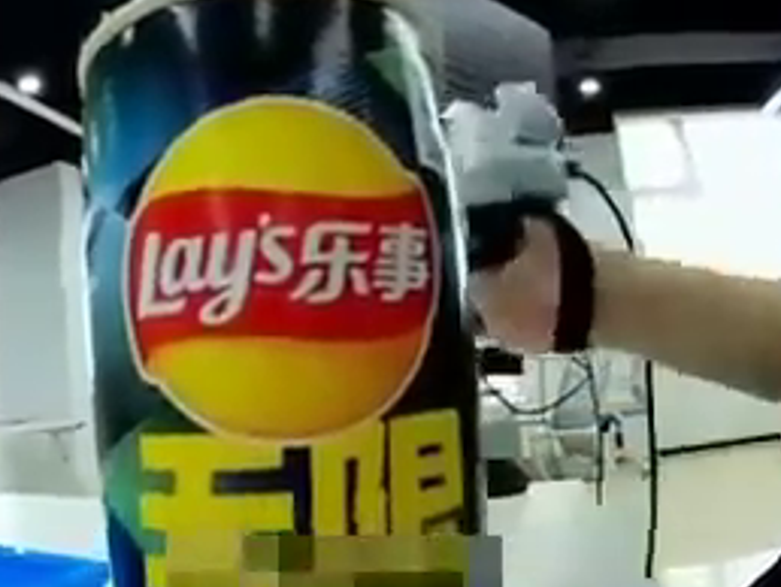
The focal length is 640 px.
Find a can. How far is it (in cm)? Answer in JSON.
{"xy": [283, 349], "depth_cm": 8.1}
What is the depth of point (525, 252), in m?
0.33
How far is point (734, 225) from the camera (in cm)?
401.9
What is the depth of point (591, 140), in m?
4.42
